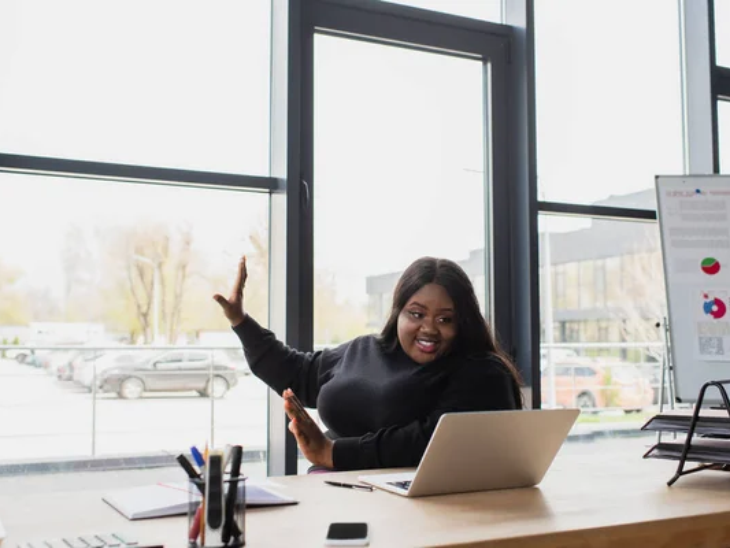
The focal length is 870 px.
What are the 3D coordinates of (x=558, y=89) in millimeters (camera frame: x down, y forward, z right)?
(-733, 3462, 769)

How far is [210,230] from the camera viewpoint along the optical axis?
9.41ft

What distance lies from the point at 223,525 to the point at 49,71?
73.6 inches

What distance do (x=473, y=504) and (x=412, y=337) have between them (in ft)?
2.99

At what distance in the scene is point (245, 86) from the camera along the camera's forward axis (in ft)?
9.65

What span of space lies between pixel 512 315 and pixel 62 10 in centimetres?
189

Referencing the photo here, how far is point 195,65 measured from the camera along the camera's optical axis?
2871 mm

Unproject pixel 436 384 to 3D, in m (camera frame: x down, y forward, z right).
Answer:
(0.30, 2.36, 0.19)

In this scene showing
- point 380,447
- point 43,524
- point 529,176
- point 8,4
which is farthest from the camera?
point 529,176

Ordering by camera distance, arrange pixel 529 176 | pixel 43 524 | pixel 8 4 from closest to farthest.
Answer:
1. pixel 43 524
2. pixel 8 4
3. pixel 529 176

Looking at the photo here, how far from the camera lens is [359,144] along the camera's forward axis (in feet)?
10.2

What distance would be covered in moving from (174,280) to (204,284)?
99 mm

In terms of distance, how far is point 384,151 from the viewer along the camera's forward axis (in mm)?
3156

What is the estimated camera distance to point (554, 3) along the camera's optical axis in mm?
3491

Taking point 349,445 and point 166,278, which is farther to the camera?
point 166,278

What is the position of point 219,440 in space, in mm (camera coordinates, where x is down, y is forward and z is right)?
(556, 2904, -485)

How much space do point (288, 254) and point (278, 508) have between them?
142 centimetres

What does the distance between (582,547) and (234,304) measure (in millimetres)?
1472

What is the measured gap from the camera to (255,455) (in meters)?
2.93

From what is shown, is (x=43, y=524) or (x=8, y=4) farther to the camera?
(x=8, y=4)

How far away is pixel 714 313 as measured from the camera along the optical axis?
3.22 metres

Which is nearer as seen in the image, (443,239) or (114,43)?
(114,43)

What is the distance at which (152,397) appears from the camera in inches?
110
